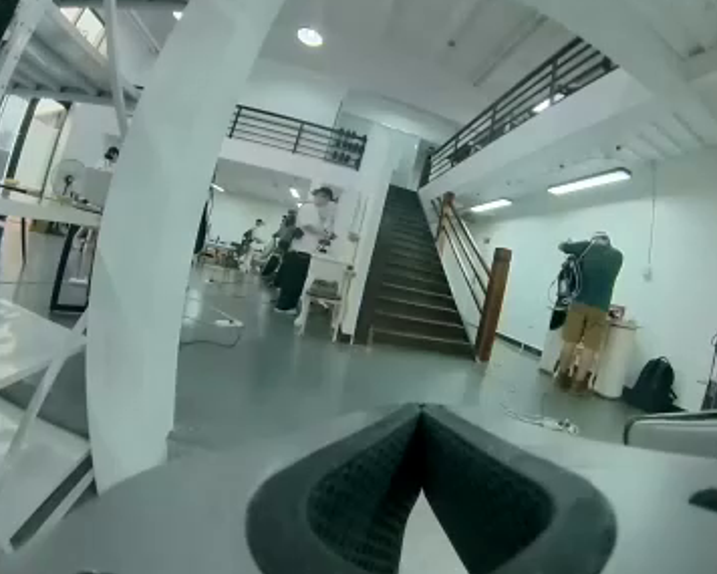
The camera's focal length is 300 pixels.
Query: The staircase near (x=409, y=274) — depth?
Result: 394.0 cm
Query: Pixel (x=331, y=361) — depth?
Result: 225.5 cm
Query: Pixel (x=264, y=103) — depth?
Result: 591.1 cm
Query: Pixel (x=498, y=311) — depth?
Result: 292.8 cm
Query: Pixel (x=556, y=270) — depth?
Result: 348.5 cm
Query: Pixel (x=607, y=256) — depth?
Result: 217.3 cm
